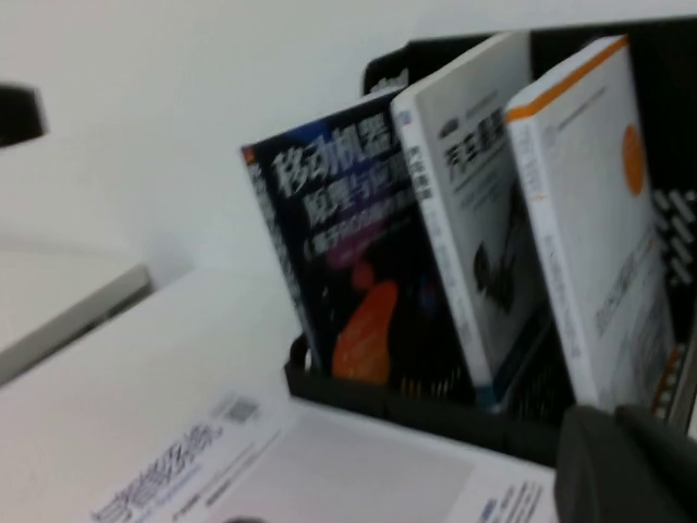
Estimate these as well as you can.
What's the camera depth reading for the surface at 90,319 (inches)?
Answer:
The depth is 35.2 in.
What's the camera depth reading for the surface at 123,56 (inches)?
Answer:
The depth is 29.6 in.
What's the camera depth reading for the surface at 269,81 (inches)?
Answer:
The depth is 26.5 in.
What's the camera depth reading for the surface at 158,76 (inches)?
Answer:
The depth is 29.2 in.
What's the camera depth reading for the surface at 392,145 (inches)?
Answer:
The depth is 19.9 in.
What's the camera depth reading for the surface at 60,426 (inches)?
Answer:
The depth is 23.1 in.
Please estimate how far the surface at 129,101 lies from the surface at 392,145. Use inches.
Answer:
The distance is about 16.5 in.
